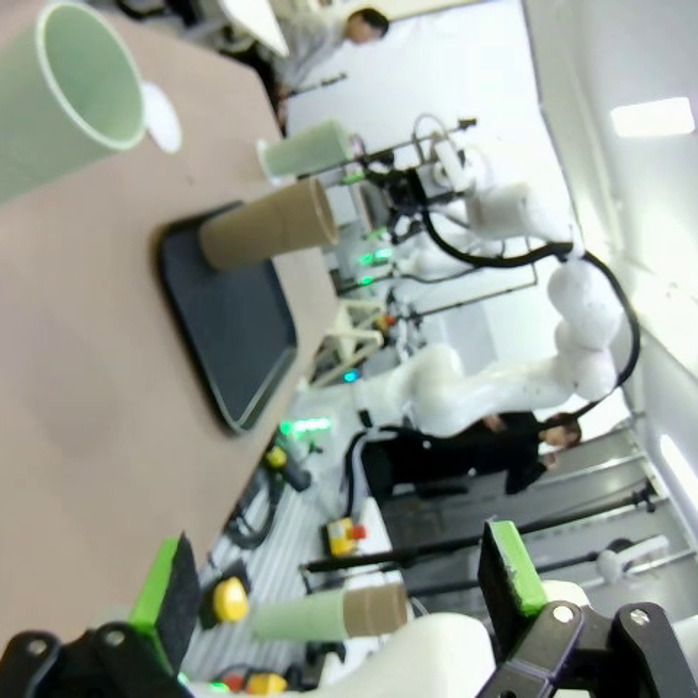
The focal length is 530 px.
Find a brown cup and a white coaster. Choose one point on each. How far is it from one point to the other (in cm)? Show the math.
Brown cup: pixel (291, 218), depth ≈ 59.2 cm
White coaster: pixel (163, 119), depth ≈ 62.5 cm
Gap in the image plane ≈ 22.3 cm
Depth gap = 62.5 - 59.2 = 3.3 cm
Total distance = √(gap in the image plane² + depth gap²) = √(22.3² + 3.3²) = 22.5 cm
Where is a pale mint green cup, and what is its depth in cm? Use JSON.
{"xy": [53, 105], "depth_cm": 19.1}
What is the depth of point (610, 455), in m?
3.601
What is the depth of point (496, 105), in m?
3.208
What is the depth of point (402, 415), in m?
1.123
